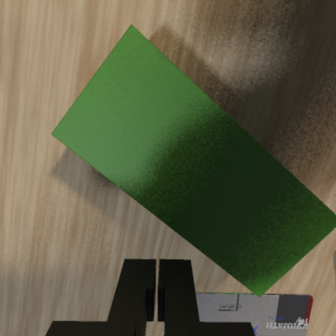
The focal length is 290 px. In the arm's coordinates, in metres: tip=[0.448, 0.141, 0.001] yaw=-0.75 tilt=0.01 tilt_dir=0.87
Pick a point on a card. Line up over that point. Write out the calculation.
Card: pixel (268, 320)
Going straight down, the gripper lands at: (160, 220)
Error right in the picture: about 0.064 m
Error up in the picture: about -0.062 m
Picture right, in the arm's axes = (cos(yaw), sin(yaw)) = (cos(-0.75), sin(-0.75)) = (0.732, -0.682)
Picture up, in the arm's axes = (-sin(yaw), cos(yaw)) = (0.682, 0.732)
Move = error right * picture right + error up * picture up = 0.064 * (0.732, -0.682) + (-0.062) * (0.682, 0.732) = (0.005, -0.089) m
New position = tip + move = (0.448, 0.141) + (0.005, -0.089) = (0.453, 0.052) m
Length of the move = sqrt(0.005^2 + (-0.089)^2) = 0.089 m
Already lined up (within 0.02 m)? 0.089 >= 0.02, so no
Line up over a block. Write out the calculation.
Block: pixel (193, 165)
Going straight down, the gripper lands at: (160, 220)
Error right in the picture: about 0.012 m
Error up in the picture: about 0.037 m
Picture right, in the arm's axes = (cos(yaw), sin(yaw)) = (cos(-0.75), sin(-0.75)) = (0.732, -0.682)
Picture up, in the arm's axes = (-sin(yaw), cos(yaw)) = (0.682, 0.732)
Move = error right * picture right + error up * picture up = 0.012 * (0.732, -0.682) + 0.037 * (0.682, 0.732) = (0.034, 0.019) m
New position = tip + move = (0.448, 0.141) + (0.034, 0.019) = (0.482, 0.160) m
Length of the move = sqrt(0.034^2 + 0.019^2) = 0.039 m
Already lined up (within 0.02 m)? 0.039 >= 0.02, so no
